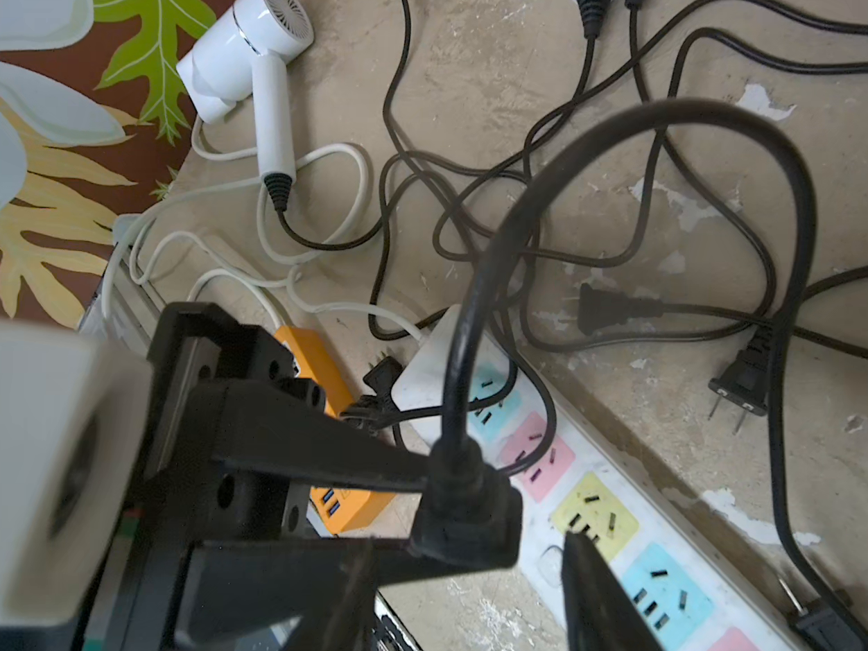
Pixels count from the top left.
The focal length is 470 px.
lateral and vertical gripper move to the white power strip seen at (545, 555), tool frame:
Right by 4.2cm, down by 13.8cm
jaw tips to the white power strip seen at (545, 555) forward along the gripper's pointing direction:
10.4cm
